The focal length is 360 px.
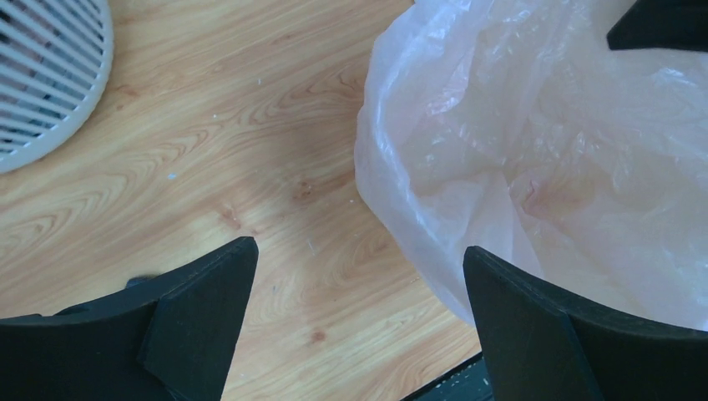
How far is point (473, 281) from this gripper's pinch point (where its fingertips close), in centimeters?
4.7

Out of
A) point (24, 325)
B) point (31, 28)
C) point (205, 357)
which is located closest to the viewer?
point (24, 325)

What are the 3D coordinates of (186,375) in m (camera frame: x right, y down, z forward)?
(-0.045, 0.045, 0.093)

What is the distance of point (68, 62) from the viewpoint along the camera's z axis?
0.306 m

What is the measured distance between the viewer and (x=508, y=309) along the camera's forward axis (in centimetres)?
10.4

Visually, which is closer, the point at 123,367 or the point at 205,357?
the point at 123,367

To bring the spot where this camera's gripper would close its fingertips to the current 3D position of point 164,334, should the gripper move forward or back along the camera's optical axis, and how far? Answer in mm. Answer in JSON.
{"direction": "back", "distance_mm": 67}

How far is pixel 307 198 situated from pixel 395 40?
0.278 m

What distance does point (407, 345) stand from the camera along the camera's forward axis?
0.430 meters

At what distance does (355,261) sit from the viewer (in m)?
0.425

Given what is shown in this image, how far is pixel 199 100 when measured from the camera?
0.409 meters

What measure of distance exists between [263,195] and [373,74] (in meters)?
0.284

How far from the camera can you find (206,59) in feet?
1.346

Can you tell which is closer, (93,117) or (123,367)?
(123,367)

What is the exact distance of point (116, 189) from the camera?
396mm

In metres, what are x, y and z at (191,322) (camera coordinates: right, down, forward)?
(-0.045, 0.031, 0.095)

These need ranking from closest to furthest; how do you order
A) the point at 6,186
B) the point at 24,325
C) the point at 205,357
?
1. the point at 24,325
2. the point at 205,357
3. the point at 6,186

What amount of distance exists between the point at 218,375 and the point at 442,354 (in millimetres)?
375

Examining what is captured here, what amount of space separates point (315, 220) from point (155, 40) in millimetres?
273

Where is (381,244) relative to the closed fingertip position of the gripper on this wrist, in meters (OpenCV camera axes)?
(0.025, 0.029, 0.279)

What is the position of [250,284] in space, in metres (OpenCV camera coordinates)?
(-0.044, 0.033, 0.146)

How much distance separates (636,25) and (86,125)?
50.2 cm

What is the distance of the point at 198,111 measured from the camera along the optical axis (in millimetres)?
408

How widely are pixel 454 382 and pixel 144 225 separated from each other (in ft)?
1.331

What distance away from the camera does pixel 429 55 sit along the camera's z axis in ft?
0.543

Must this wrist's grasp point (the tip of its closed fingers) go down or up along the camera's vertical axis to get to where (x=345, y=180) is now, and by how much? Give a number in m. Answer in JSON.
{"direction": "up", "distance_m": 0.046}
